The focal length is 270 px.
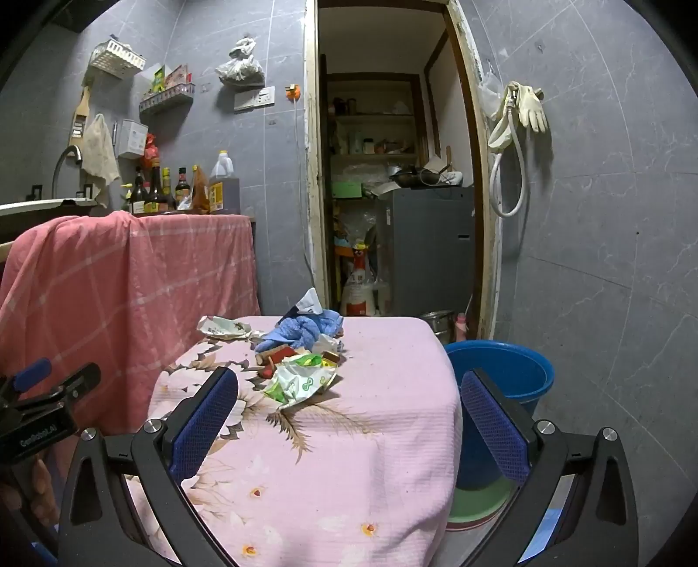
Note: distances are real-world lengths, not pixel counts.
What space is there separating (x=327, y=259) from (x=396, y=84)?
6.461 ft

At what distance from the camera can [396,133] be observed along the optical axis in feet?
6.674

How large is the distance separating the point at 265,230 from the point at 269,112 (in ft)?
1.568

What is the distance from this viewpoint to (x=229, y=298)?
68.9 cm

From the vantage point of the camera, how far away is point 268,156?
89.4 cm

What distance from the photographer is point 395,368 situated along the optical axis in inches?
14.83

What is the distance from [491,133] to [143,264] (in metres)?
1.203

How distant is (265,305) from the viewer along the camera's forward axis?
102.8 centimetres

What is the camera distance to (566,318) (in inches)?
26.07

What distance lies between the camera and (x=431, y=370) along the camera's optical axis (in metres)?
0.360

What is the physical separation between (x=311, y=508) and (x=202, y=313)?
1.648 ft

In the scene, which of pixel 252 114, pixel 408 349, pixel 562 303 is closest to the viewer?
pixel 408 349

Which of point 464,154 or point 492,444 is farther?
point 464,154

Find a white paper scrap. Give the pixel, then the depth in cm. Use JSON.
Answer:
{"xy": [311, 301], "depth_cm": 41.9}

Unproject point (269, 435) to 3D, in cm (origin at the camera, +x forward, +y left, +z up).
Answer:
(26.1, 8.6, -16.2)

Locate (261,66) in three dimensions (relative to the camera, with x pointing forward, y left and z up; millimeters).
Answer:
(776, 352, 925)

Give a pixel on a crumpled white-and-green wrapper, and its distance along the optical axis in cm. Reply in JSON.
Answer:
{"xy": [301, 380], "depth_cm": 30.4}

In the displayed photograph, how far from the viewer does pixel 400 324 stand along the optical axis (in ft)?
1.801

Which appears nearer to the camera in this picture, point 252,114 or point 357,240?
point 252,114
